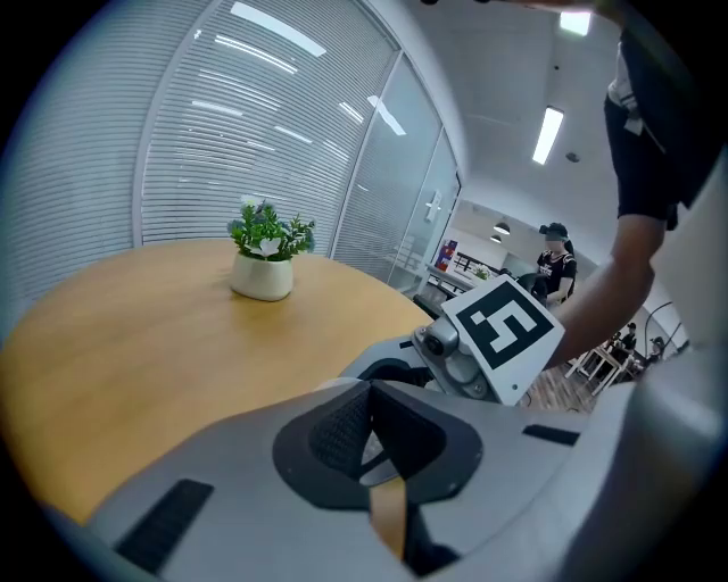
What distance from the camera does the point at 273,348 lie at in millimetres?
217

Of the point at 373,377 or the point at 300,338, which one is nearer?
the point at 373,377

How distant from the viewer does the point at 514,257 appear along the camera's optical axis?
359.7cm

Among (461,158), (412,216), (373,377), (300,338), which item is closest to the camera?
(373,377)

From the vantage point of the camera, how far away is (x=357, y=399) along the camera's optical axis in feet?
0.28

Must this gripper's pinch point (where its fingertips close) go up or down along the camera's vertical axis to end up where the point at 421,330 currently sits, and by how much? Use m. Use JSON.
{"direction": "up", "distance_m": 0.020}

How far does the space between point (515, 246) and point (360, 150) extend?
185.11 inches

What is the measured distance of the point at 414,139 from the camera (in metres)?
1.27

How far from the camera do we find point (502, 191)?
2.57 m

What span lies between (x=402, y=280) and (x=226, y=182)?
2430mm

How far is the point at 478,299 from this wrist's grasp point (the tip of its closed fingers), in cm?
9.5

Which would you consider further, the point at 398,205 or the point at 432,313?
the point at 398,205

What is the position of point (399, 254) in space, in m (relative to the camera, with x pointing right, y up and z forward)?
(0.434, 0.506, 2.154)

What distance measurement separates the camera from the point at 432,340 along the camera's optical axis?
12.6 cm

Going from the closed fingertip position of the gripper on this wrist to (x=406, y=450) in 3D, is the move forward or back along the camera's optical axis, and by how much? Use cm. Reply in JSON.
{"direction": "back", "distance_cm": 4.1}

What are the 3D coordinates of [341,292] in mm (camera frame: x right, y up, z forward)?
(-65, 1, 453)

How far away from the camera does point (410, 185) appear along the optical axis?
159.4 centimetres

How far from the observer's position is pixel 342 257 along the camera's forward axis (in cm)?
136.5

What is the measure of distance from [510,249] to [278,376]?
210.71 inches

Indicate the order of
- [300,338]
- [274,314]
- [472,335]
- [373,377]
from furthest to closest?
1. [274,314]
2. [300,338]
3. [373,377]
4. [472,335]

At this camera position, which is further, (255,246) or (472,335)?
(255,246)

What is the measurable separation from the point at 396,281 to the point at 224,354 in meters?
2.42

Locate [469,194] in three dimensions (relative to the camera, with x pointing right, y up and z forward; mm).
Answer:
(2138, 2046, 2955)

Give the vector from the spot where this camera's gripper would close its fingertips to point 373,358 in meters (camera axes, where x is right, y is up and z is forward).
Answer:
(-0.001, -0.010, 0.049)

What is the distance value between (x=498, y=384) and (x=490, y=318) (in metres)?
0.05

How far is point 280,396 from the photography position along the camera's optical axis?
6.34 inches

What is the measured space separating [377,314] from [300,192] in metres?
0.85
